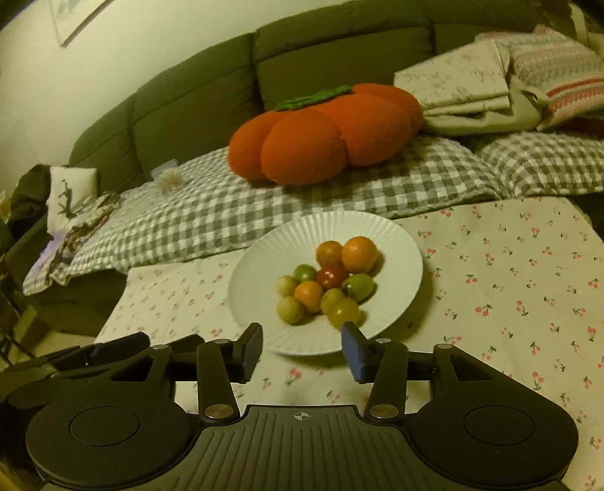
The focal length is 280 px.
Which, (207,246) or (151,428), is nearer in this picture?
(151,428)

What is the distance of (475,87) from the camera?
15.26 inches

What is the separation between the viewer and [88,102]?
3.223 ft

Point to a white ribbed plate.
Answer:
[393, 242]

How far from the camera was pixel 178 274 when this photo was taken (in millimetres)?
452

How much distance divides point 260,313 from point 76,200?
1222 millimetres

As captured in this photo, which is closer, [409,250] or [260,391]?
[260,391]

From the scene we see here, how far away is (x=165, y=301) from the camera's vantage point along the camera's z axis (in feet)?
1.320

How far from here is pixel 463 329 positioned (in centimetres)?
22.3

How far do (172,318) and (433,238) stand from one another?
0.368 metres

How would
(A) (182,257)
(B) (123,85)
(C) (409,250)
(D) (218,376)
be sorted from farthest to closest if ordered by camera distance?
(B) (123,85)
(A) (182,257)
(C) (409,250)
(D) (218,376)

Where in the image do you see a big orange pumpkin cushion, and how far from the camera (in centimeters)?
(325, 136), 35.6 centimeters

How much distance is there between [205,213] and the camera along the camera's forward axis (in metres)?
0.462

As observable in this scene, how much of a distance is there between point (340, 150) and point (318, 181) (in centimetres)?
5.6

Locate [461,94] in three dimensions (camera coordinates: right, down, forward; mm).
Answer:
(303, -318, 406)

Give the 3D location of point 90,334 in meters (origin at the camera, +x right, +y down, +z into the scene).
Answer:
(-0.854, 0.293, 0.868)

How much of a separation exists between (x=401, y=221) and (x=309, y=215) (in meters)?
0.122

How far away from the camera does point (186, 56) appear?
869mm

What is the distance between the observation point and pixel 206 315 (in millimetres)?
352
